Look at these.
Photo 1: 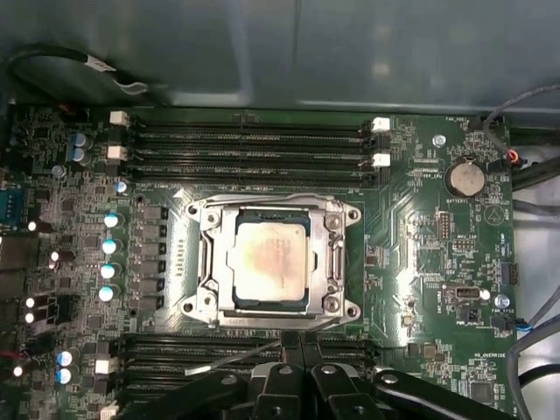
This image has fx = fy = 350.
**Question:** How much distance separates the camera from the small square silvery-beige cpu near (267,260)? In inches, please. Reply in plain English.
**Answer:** I'd estimate 7.6 inches.

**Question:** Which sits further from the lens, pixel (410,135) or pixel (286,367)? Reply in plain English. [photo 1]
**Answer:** My answer is pixel (410,135).

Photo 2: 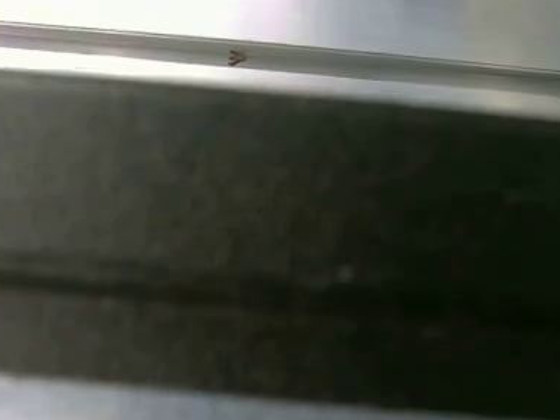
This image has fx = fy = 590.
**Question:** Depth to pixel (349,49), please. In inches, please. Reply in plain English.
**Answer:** Roughly 8.3 inches from the viewpoint.

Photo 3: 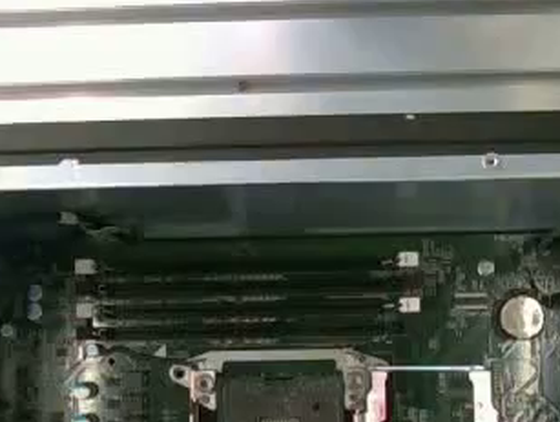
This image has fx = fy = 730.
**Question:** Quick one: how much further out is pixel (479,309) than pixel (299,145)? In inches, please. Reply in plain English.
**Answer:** I'd say 5.5 inches.

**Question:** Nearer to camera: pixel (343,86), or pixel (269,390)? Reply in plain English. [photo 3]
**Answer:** Pixel (269,390) is the nearer one.

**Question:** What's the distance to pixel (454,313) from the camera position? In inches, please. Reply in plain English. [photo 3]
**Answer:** It's 13.4 inches away.

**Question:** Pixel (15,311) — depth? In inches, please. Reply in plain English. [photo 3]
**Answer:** Pixel (15,311) sits about 13.4 inches away.

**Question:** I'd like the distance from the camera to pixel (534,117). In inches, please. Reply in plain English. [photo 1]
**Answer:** Its depth is about 8.4 inches.

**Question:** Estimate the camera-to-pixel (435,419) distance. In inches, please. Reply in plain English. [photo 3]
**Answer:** The camera is 13.1 inches from pixel (435,419).

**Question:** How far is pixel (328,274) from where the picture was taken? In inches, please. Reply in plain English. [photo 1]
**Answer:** I'd say 7.7 inches.

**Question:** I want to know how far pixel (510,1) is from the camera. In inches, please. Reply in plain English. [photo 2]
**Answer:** 8.5 inches, roughly.

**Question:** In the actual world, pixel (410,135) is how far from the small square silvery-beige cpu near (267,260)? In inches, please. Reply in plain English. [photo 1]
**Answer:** About 4.5 inches.

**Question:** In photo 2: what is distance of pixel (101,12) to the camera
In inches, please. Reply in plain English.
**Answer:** 8.1 inches or so.

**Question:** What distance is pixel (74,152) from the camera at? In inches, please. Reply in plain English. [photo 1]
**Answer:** 7.8 inches.

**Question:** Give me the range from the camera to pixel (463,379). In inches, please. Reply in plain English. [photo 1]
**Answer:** It's roughly 7.7 inches from the lens.

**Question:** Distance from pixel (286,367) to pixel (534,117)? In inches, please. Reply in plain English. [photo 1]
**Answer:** Just about 8.4 inches.

